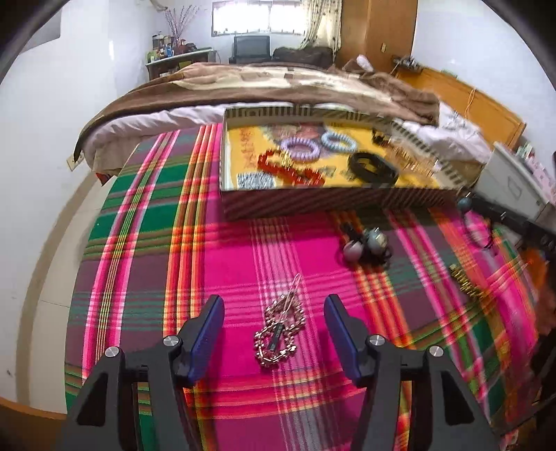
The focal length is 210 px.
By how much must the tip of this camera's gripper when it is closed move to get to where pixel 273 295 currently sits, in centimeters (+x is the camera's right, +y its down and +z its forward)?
(-0.1, 0.2, 1.4)

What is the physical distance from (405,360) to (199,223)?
0.179m

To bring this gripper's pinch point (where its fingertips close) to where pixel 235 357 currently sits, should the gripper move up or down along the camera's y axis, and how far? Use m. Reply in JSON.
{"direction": "down", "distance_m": 0.036}

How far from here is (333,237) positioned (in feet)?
0.587

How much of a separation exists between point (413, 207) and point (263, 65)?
1837 millimetres

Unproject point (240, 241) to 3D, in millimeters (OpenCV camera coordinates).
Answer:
(-29, -1, 172)

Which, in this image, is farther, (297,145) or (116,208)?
(297,145)

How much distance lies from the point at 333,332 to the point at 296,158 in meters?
0.202

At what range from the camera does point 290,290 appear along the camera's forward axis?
0.148m

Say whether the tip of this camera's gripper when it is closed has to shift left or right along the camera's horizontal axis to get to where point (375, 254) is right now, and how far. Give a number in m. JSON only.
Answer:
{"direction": "right", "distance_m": 0.078}

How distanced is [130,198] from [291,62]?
238.4 centimetres

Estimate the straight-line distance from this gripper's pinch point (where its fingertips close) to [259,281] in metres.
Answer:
0.025

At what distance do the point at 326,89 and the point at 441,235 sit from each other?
926mm

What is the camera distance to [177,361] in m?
0.064

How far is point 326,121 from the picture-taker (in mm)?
334

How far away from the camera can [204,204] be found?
0.650 ft

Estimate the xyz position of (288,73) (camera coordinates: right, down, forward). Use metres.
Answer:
(0.077, -1.038, 0.999)

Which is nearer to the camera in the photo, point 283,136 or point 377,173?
point 377,173

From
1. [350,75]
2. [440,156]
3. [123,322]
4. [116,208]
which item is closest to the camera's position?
[123,322]

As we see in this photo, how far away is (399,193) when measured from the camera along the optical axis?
186mm

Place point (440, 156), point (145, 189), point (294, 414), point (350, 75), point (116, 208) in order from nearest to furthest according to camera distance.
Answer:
1. point (294, 414)
2. point (116, 208)
3. point (145, 189)
4. point (440, 156)
5. point (350, 75)

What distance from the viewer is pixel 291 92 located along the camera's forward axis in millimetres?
667

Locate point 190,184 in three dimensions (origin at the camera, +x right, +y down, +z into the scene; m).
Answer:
(-0.094, -0.065, 0.217)

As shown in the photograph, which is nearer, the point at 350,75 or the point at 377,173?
the point at 377,173

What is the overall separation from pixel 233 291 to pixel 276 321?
3.6cm

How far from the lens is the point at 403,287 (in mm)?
150

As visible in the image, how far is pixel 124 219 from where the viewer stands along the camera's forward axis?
0.598 ft
